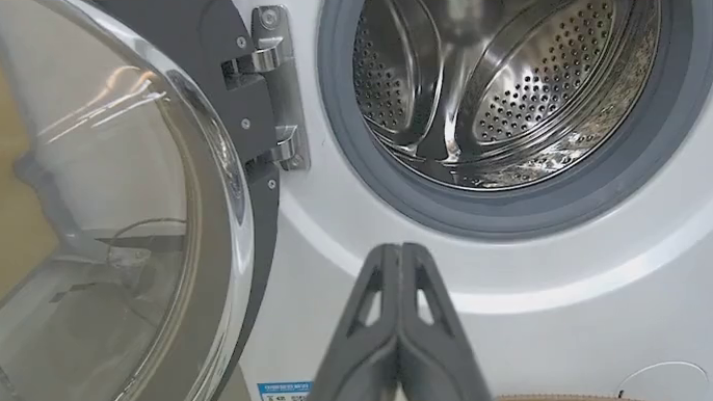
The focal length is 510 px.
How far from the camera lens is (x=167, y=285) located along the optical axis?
0.339m

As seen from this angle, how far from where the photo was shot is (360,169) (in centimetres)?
47.8

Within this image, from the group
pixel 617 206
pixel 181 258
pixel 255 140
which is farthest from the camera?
pixel 617 206

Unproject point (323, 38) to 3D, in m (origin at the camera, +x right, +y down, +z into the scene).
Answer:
(-0.026, -0.130, 0.423)

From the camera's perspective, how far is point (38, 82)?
0.247m

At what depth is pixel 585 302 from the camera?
19.86 inches

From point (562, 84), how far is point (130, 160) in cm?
62.9

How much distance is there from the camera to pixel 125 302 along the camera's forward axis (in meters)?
0.327

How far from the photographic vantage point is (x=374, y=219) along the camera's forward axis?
502mm

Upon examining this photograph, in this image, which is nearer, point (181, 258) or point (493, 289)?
point (181, 258)

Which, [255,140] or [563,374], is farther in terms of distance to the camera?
[563,374]

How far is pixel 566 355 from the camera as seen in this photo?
0.542 meters

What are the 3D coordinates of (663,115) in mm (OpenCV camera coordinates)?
(276, -77, 435)

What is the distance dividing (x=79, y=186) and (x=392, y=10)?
1.895ft

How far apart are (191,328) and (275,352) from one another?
0.813ft

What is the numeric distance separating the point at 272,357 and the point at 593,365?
365mm

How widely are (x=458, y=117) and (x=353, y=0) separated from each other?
0.454 m

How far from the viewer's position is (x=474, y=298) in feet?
1.729

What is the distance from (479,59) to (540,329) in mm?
438

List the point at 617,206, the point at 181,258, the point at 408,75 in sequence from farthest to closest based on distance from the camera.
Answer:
the point at 408,75 > the point at 617,206 > the point at 181,258

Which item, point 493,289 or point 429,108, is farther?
point 429,108

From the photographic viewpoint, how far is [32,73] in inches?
9.59

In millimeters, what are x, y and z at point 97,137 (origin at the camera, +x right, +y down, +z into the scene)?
(-133, -32, 276)
